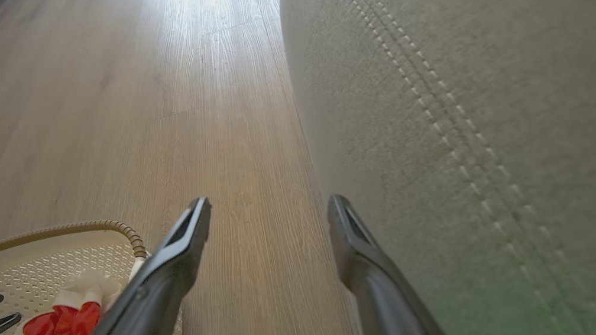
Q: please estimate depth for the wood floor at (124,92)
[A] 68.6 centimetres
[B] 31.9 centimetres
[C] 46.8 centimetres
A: A
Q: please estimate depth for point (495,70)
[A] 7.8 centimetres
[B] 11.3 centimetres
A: B
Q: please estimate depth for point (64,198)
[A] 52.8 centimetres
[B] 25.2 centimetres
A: A
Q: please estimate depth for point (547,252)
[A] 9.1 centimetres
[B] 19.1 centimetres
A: A
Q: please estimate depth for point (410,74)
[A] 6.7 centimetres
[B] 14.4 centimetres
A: B
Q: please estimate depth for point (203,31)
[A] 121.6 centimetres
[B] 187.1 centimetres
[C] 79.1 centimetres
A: C
